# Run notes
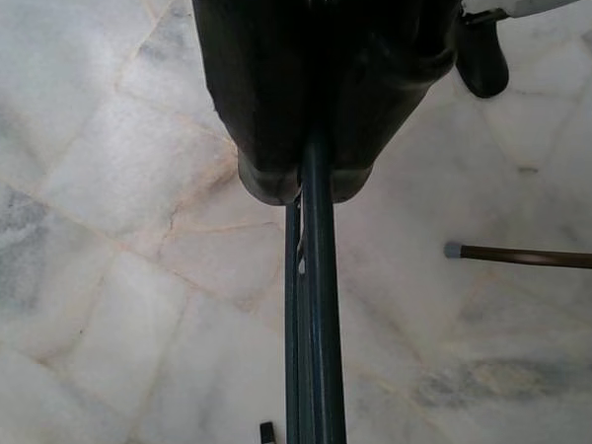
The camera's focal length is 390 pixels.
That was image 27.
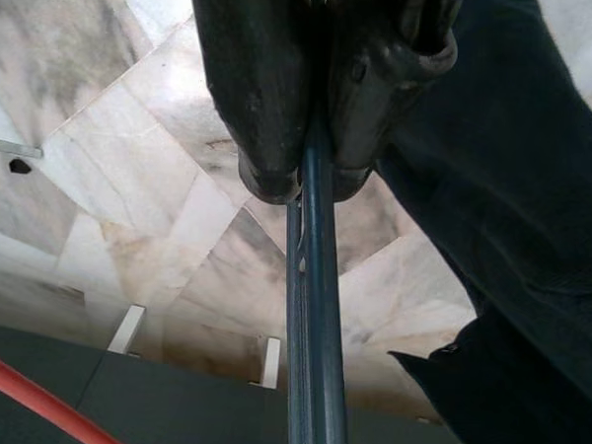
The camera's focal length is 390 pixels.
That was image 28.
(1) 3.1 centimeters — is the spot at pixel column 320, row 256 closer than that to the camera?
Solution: Nope
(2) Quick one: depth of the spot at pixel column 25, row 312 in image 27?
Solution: 65.5 centimeters
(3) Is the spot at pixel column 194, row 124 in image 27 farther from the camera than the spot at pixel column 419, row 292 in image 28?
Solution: Nope
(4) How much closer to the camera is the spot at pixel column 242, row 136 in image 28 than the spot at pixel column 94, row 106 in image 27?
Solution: 56.9 centimeters
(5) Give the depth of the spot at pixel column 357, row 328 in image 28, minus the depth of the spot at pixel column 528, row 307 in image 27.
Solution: 48.7 centimeters
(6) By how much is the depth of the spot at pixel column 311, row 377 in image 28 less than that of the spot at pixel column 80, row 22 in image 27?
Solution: 57.2 centimeters
